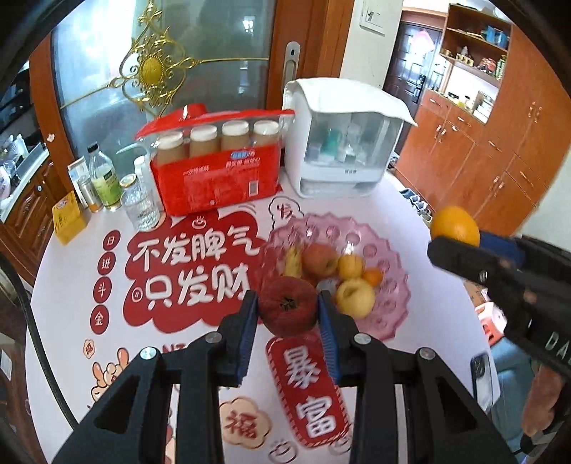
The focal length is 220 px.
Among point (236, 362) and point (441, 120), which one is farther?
point (441, 120)

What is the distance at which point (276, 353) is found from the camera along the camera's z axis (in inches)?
12.81

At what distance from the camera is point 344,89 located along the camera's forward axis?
361 millimetres

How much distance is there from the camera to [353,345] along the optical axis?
74mm

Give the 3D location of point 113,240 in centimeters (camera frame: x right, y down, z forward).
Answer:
(-41.5, -0.3, 41.5)

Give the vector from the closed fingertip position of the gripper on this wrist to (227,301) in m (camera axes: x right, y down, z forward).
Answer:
(-0.101, 0.071, 0.243)

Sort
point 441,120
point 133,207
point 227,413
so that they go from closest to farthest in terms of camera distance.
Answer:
point 227,413 → point 133,207 → point 441,120

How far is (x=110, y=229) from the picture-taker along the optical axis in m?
0.435

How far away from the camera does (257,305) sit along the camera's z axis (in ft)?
0.361

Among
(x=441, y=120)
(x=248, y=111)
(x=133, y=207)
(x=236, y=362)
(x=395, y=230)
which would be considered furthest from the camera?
(x=441, y=120)

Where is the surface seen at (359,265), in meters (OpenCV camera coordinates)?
(0.135, 0.043, 0.378)

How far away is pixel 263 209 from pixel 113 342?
0.445m

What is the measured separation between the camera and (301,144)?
44.2 centimetres

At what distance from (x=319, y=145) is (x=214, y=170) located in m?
0.234

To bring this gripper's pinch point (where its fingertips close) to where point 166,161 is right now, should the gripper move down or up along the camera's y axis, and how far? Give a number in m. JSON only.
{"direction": "up", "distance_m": 0.190}

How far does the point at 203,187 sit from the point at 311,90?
29.6 cm

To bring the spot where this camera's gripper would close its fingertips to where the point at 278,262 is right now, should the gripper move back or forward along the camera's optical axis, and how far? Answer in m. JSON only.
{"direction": "forward", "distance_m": 0.259}

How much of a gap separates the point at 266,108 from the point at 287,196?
25.2cm

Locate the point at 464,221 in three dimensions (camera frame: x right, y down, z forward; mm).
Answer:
(104, -12, 94)

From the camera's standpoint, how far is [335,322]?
0.090 m

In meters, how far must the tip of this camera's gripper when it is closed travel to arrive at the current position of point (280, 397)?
0.255

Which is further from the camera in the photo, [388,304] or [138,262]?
[138,262]

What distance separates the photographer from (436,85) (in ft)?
4.623

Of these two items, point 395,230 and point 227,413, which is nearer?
point 227,413

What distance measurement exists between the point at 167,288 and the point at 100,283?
6.98 inches

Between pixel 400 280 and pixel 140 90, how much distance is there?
0.731 m

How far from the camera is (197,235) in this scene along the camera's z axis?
457 millimetres
